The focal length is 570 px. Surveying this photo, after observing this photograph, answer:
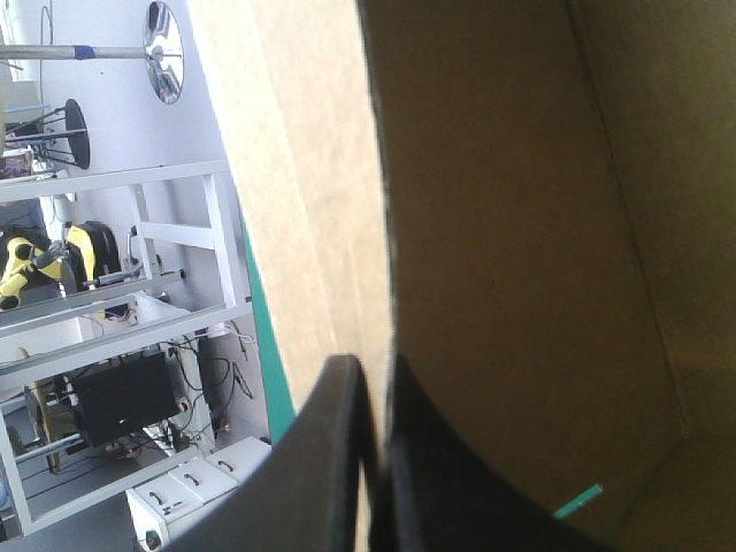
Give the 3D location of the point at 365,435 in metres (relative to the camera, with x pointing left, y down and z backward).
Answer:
(0.000, 0.033, -0.101)

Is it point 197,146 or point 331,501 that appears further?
point 197,146

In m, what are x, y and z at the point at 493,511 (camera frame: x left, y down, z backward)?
(-0.015, 0.030, -0.065)

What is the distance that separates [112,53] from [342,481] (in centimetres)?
338.9

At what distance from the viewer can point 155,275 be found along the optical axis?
3095 mm

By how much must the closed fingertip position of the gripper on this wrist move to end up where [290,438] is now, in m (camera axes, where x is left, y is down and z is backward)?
(0.012, -0.003, 0.035)

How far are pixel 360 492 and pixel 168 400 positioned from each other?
10.070 ft

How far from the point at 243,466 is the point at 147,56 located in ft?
6.384

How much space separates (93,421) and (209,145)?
1.403 metres

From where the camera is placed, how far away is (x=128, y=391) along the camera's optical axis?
2.772 m

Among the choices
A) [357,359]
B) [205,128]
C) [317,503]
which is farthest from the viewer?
[205,128]

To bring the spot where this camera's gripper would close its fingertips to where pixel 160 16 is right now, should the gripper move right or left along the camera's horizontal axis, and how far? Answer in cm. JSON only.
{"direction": "left", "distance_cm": 91.5}

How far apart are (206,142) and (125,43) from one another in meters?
0.878

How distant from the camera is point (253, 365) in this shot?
2.563 metres

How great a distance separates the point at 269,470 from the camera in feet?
0.251

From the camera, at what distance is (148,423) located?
2.858 metres

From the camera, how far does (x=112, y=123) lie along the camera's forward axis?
3.284 m

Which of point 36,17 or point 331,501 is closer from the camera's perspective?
point 331,501

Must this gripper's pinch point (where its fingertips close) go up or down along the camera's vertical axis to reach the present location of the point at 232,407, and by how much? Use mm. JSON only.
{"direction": "down", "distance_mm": 756}

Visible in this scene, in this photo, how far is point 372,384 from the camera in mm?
105

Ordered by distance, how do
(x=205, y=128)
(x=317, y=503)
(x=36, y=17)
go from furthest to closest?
(x=36, y=17) > (x=205, y=128) > (x=317, y=503)

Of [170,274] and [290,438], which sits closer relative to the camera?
[290,438]

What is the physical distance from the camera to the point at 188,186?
2.636 meters

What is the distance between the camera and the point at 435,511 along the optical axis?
0.215 feet

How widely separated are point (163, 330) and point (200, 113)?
1005mm

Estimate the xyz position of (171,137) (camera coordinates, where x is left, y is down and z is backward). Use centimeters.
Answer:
(91.8, -53.0, -274.1)

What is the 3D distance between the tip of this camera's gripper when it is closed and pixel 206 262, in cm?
266.1
